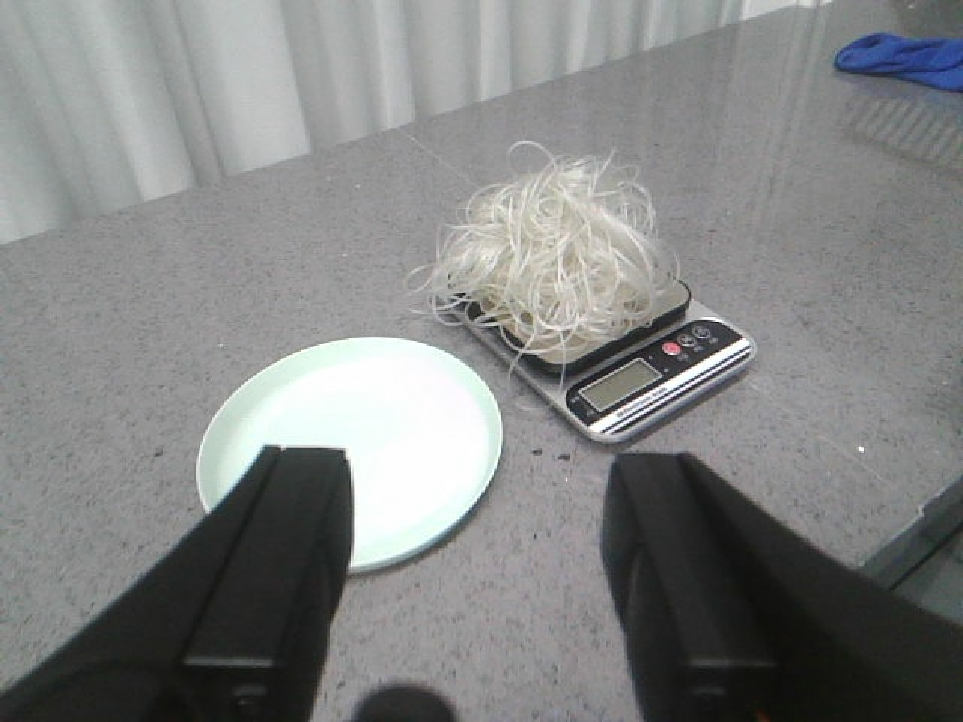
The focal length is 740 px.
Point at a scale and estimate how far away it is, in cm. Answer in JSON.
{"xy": [617, 387], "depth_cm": 47.5}
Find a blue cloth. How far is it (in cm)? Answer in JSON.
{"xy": [930, 60], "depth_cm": 88.8}
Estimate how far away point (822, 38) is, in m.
1.001
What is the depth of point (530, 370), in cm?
49.2
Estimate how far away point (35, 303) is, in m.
0.608
